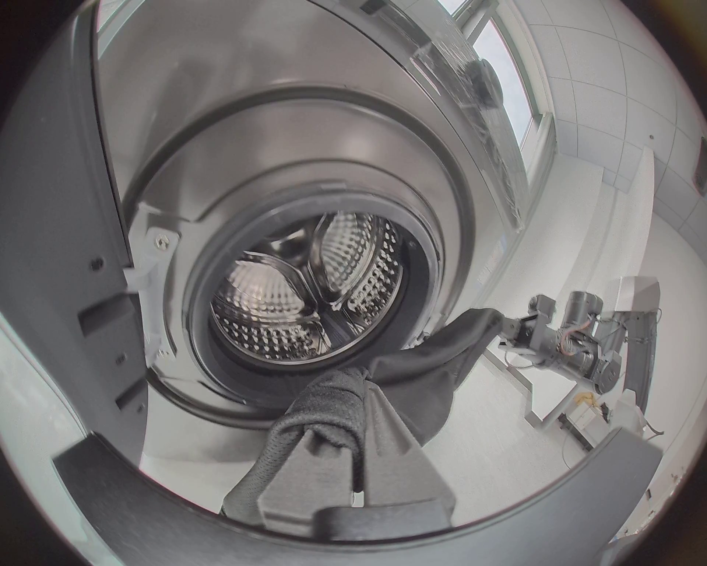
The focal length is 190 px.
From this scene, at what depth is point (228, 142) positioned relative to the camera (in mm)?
90

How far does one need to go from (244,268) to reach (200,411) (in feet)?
1.04

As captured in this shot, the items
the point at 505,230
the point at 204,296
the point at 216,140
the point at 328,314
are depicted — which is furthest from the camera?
the point at 328,314

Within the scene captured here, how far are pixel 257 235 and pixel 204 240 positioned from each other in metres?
0.04

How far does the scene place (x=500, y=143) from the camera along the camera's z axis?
17.0cm

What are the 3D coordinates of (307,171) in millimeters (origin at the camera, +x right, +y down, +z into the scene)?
(-33, -80, 124)

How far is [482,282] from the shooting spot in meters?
0.35

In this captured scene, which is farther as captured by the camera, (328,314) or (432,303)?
(328,314)

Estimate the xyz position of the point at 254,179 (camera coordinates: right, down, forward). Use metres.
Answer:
(-0.066, -0.070, 0.111)

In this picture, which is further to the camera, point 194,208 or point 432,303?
point 432,303

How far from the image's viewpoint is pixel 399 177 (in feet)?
0.53

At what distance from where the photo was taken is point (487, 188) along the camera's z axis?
0.676ft

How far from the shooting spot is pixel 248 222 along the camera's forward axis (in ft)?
0.39

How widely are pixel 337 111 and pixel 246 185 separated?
0.269 feet

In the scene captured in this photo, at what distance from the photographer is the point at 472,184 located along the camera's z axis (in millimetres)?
191

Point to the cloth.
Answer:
[331, 412]

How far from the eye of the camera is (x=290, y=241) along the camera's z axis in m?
0.43

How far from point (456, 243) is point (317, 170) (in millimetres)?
210
